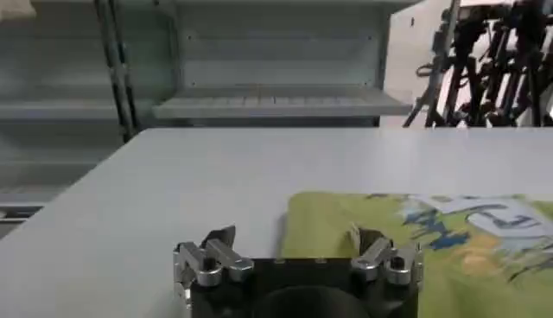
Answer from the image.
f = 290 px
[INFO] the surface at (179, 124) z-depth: 1.297 m
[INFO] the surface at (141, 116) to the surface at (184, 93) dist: 0.304 m
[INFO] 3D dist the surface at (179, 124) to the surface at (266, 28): 0.569 m
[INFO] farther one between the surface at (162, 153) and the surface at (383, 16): the surface at (383, 16)
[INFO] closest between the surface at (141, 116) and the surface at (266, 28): the surface at (141, 116)
